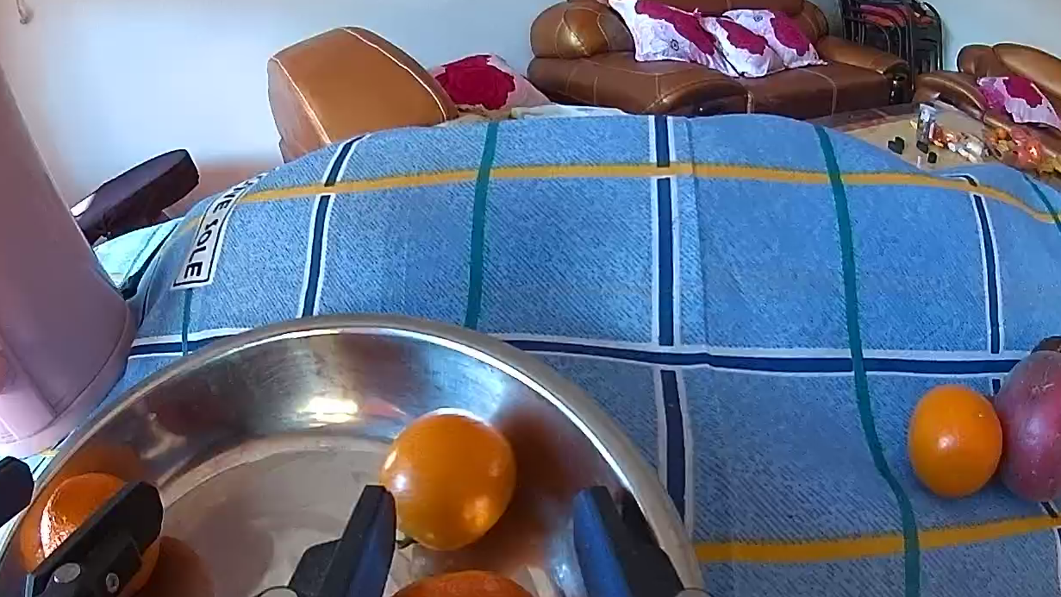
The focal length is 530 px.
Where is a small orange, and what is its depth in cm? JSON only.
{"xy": [448, 472], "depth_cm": 13.5}
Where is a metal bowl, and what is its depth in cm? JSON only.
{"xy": [261, 437], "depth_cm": 19.4}
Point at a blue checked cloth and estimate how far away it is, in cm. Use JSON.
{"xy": [759, 289], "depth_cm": 18.5}
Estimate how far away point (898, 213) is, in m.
0.163
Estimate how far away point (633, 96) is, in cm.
170.4
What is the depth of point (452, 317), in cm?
21.9
